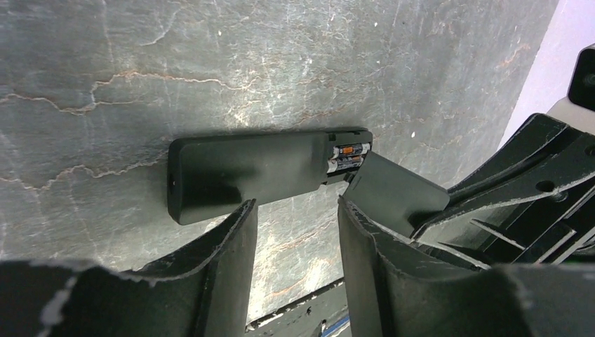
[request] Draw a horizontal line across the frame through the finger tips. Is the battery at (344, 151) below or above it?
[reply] The battery at (344, 151) appears above the finger tips in the frame.
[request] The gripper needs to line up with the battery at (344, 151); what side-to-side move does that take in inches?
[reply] 1.2 in to the right, more or less.
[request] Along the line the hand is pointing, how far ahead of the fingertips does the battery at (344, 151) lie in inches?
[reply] 2.3 in in the pointing direction.
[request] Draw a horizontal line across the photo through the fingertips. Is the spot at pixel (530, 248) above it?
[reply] No.
